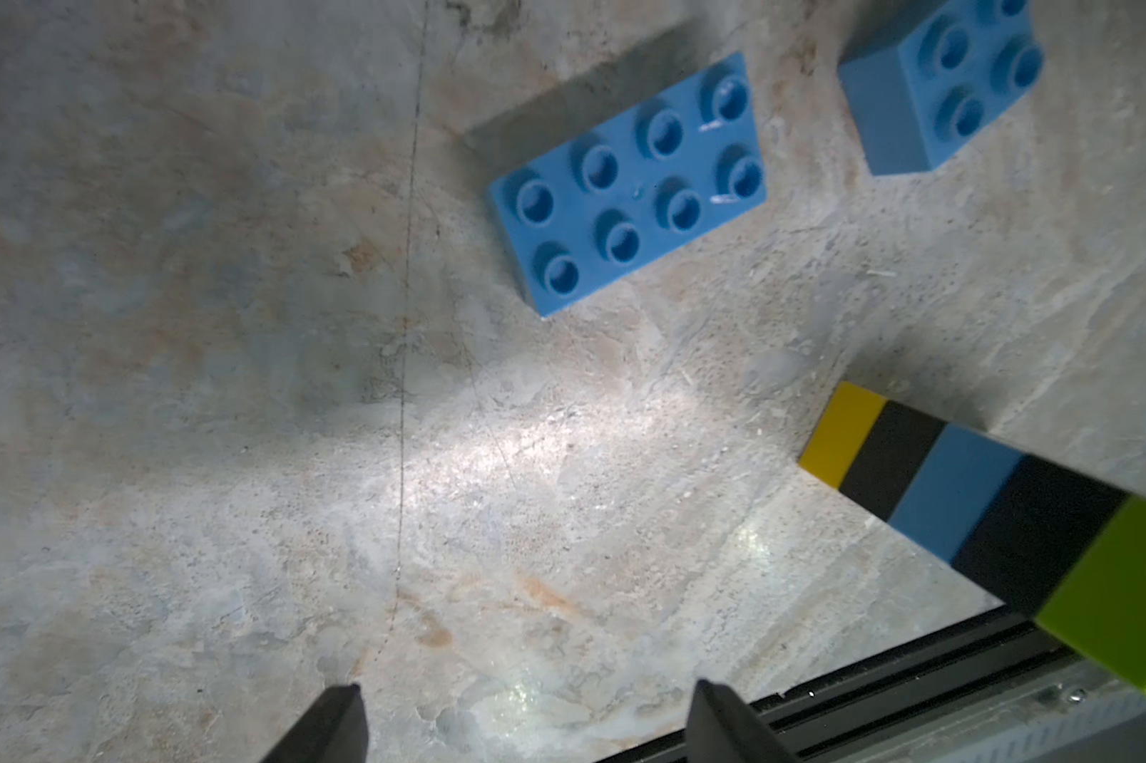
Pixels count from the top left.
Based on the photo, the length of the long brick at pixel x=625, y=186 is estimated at 6 centimeters.
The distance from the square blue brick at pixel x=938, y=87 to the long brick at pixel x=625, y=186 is 8 centimeters.
